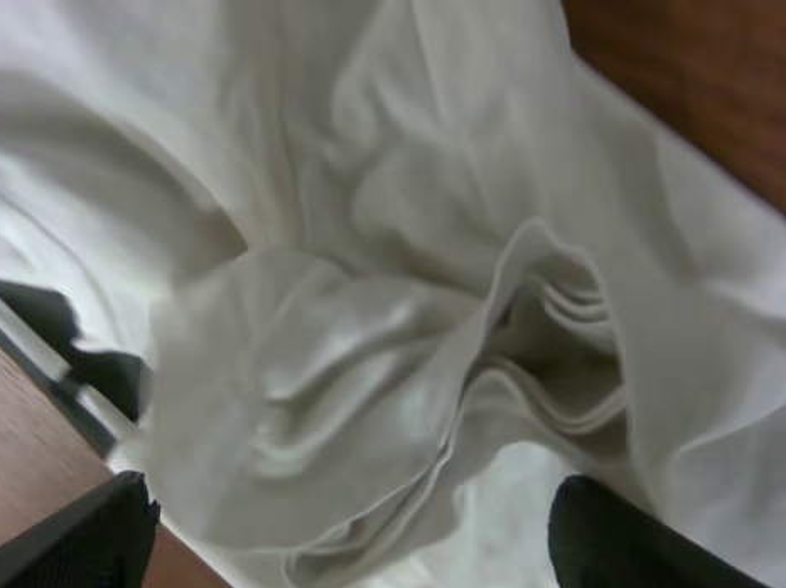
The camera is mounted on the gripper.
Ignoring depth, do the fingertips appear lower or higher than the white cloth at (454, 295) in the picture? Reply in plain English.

The fingertips are lower in the picture.

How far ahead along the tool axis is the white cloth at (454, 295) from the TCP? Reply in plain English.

The white cloth: 1.9 inches.

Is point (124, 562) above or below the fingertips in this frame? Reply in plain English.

In the frame, point (124, 562) is below the fingertips.

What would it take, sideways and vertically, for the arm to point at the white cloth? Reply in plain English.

Roughly 1.0 inches right and 0.7 inches up.

